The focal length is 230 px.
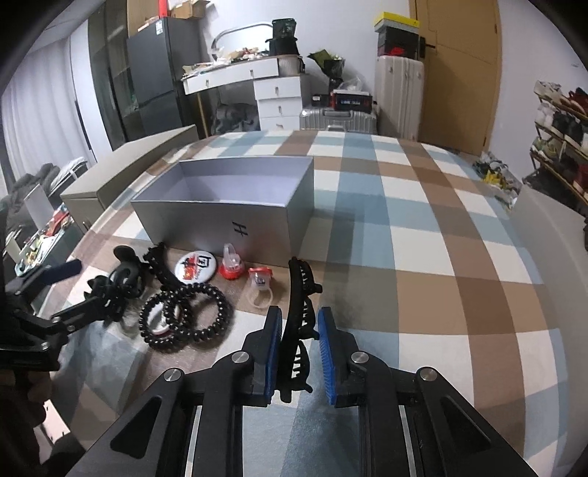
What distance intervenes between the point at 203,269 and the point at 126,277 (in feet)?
0.27

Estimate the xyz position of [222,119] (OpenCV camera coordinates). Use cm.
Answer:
(-66.2, -115.5, 159.1)

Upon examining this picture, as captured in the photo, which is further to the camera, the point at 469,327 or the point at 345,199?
the point at 345,199

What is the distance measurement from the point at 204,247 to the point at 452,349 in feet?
0.79

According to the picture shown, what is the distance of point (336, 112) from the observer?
112.6 cm

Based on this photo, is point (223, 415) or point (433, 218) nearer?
point (223, 415)

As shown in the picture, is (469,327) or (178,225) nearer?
(469,327)

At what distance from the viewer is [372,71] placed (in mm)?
1304

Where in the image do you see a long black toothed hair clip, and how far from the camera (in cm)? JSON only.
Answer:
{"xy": [300, 294], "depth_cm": 12.6}

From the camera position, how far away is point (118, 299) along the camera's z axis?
0.15 metres

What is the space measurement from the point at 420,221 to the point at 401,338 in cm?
15.4

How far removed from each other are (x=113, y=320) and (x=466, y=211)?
435 millimetres

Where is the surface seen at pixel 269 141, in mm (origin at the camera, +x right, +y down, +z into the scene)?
(-71, -256, 461)

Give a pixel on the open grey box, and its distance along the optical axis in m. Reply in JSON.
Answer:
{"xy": [221, 217], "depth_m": 0.175}

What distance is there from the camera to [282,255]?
192 millimetres

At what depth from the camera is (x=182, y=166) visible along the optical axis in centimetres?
25.7

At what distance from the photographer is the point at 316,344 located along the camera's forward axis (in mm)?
150

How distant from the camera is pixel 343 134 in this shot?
0.48 meters

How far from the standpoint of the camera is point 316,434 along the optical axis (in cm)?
10.5
